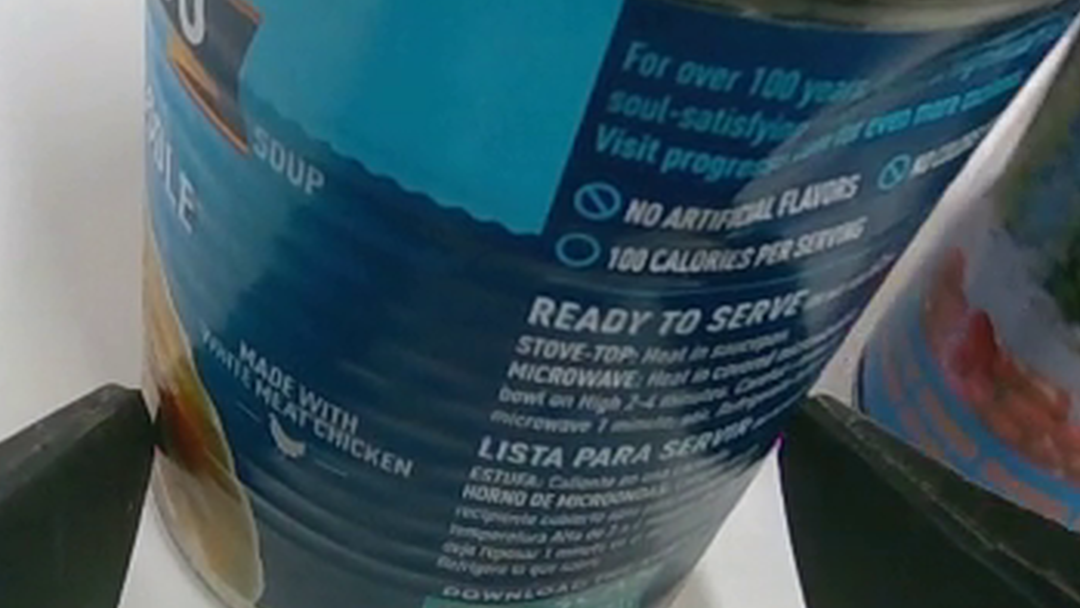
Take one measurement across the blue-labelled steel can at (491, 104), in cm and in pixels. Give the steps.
Real size ≈ 7.2 cm
Endpoints: (149, 104), (1004, 104)
Apparent size = 1004 - 149 = 855 px
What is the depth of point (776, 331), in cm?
10.5
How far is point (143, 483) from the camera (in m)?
0.154
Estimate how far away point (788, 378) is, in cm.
11.5
